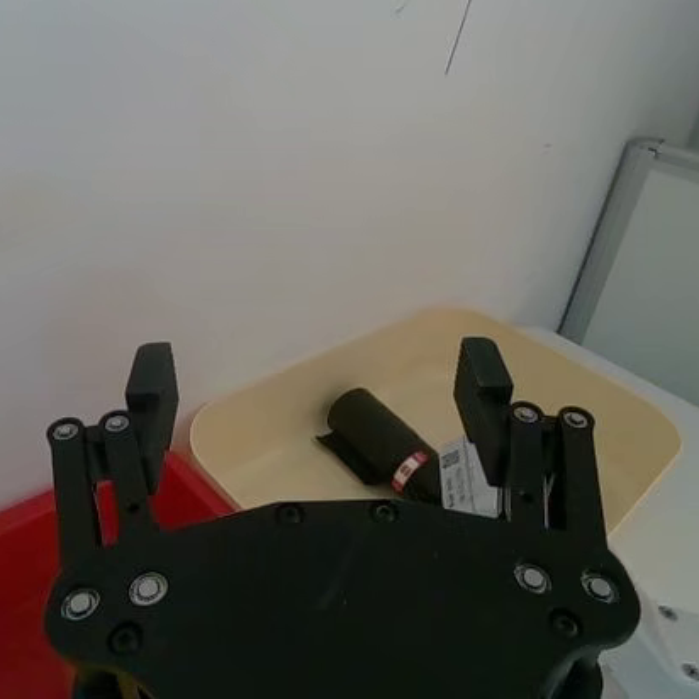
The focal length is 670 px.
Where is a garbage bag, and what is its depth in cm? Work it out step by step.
Position in the image: (374, 433)
Edges: (361, 481), (408, 427)
Size in pixels = sqrt((408 - 361)**2 + (481 - 427)**2) = 72 px
Real size ~ 5.9 cm
Distance = focal length * real size / size in pixels = 670 * 5.9 / 72 = 54.9 cm
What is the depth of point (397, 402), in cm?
63.7
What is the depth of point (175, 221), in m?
0.394
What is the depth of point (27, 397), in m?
0.372
